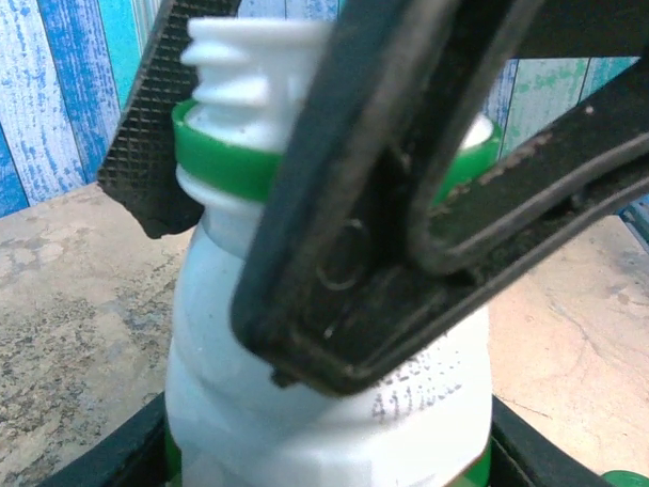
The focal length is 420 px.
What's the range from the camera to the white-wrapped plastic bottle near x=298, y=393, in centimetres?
Somewhere near 5.2 centimetres.
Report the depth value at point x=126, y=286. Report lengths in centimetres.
The depth is 35.9 centimetres.
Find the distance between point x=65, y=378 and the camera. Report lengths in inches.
10.3 inches, roughly.
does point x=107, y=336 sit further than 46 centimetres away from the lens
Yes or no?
No
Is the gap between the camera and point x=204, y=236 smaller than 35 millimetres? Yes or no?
No
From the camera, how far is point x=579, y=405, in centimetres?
It's roughly 25.1 centimetres from the lens.
